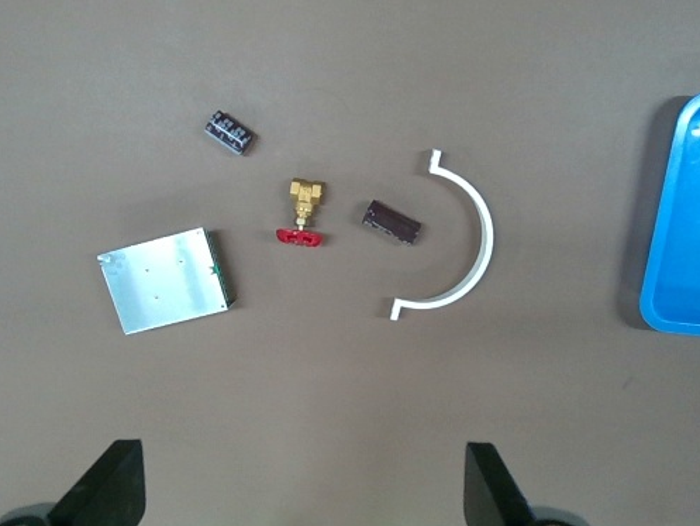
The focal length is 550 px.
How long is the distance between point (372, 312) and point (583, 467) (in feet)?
1.10

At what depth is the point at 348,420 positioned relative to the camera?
0.69m

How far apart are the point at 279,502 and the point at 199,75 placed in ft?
1.77

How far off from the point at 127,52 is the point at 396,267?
0.39 meters

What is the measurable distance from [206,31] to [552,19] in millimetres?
378

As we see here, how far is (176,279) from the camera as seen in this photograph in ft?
2.03

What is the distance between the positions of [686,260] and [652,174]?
10.8cm

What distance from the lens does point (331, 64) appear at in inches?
23.78

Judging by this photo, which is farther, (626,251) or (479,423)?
(479,423)

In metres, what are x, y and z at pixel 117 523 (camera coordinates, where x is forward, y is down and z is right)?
(0.133, 0.065, -0.058)

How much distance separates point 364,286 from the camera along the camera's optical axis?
0.65 m

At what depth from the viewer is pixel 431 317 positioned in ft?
2.15

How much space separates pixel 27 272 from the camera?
0.66 metres

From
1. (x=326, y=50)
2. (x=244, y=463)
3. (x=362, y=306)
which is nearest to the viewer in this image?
(x=326, y=50)

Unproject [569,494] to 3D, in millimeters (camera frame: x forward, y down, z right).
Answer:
(696, 295, 280)

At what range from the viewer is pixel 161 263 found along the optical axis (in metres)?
0.61

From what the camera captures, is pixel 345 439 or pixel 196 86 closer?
pixel 196 86

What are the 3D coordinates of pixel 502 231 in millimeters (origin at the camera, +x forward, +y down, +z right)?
(634, -36, 175)

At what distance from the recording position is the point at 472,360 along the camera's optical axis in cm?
66.5

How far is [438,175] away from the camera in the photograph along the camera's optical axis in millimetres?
624

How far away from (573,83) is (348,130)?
25.2 cm

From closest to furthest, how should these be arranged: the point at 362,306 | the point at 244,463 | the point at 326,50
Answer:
the point at 326,50, the point at 362,306, the point at 244,463

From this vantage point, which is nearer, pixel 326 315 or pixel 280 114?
pixel 280 114
